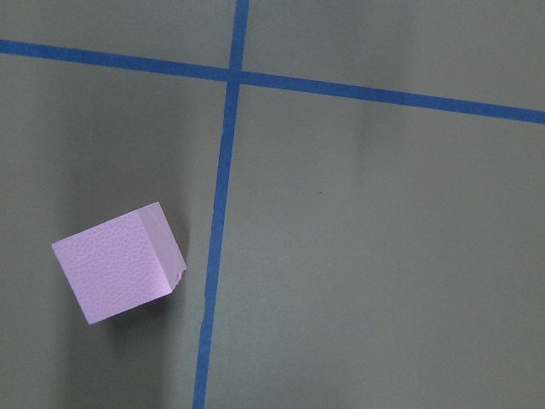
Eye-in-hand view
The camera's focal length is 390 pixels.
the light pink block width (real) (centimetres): 8
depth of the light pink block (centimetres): 26
